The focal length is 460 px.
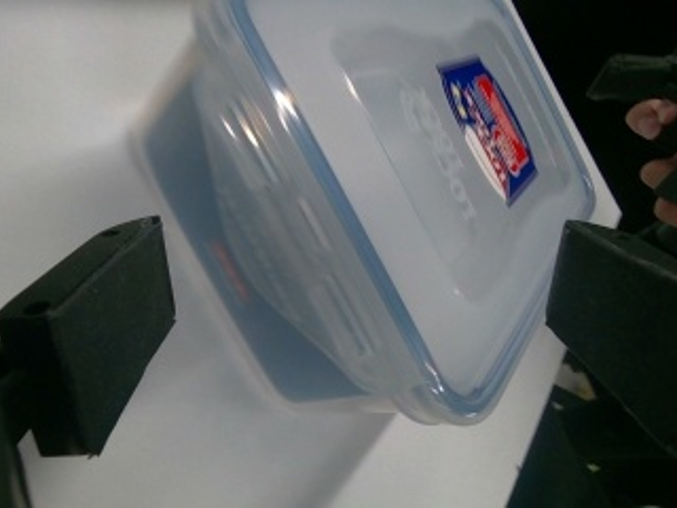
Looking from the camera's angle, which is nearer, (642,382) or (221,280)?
(642,382)

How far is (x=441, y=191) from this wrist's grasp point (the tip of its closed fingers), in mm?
31

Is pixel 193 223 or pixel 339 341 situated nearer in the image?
pixel 339 341

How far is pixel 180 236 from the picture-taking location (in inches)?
5.72

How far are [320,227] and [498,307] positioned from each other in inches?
2.46

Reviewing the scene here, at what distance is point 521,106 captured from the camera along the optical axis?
0.194 m

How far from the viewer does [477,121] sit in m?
0.154

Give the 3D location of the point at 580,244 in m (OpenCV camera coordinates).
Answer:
(0.048, -0.002, 0.091)

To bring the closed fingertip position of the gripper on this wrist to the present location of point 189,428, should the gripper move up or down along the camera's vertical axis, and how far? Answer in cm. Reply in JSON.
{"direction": "down", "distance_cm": 4.7}

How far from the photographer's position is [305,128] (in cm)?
9.6

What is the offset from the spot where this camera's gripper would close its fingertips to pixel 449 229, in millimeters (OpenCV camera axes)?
(22, -9, 12)

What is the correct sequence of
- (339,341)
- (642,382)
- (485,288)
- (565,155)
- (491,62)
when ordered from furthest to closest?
(565,155), (491,62), (485,288), (339,341), (642,382)

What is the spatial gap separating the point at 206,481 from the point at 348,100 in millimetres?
109

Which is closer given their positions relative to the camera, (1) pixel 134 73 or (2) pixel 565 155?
(1) pixel 134 73

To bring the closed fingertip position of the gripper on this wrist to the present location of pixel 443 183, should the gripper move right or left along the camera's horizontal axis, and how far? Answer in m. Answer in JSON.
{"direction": "right", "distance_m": 0.021}

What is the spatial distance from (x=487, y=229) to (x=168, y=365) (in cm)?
10.1

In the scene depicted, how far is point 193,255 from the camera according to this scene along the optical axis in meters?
0.146

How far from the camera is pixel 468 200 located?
13.4 cm

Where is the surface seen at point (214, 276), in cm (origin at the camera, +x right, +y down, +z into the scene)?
(-4.0, 0.7, 14.7)

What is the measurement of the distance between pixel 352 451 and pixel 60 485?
0.308ft

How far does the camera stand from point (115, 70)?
0.481 feet

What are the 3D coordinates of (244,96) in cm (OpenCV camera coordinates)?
(-1.9, -3.3, 9.5)

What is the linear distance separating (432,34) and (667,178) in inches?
5.52

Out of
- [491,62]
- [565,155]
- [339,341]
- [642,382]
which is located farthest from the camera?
[565,155]

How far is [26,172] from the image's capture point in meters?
0.119

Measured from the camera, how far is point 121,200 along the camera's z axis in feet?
0.443

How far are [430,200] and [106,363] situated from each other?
3.31 inches
